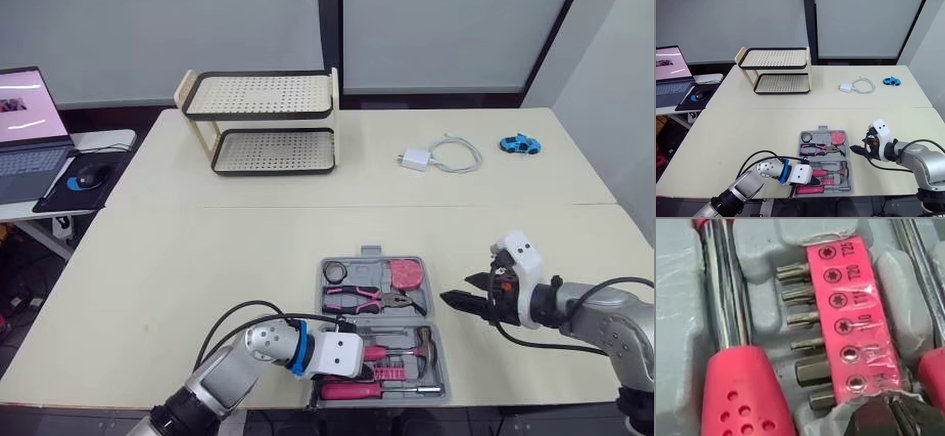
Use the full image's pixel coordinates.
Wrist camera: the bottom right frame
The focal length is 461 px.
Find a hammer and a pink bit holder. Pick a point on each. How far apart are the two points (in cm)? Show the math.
Hammer: pixel (729, 317), depth ≈ 11.0 cm
Pink bit holder: pixel (840, 317), depth ≈ 10.6 cm
Difference in the image plane ≈ 2.7 cm
Depth difference = 11.0 − 10.6 = 0.4 cm
Distance = √(difference in the image plane² + depth difference²) = √(2.7² + 0.4²) = 2.7 cm
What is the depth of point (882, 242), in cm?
12.5
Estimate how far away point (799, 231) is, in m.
0.117
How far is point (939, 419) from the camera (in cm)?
8.5
